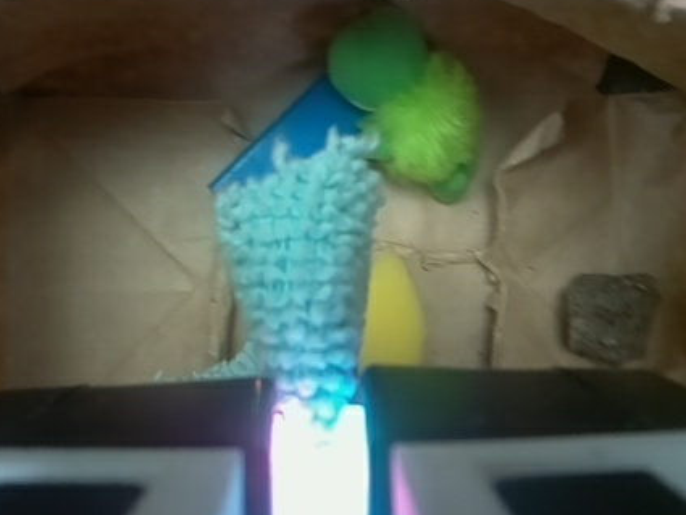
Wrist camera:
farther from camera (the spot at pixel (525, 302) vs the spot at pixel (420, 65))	spot at pixel (525, 302)
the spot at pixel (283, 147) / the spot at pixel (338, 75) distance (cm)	3.2
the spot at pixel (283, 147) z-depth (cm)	19.1
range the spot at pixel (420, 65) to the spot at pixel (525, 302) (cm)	9.8
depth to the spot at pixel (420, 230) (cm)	21.1
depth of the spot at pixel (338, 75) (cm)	18.3
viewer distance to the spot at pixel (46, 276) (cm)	19.6
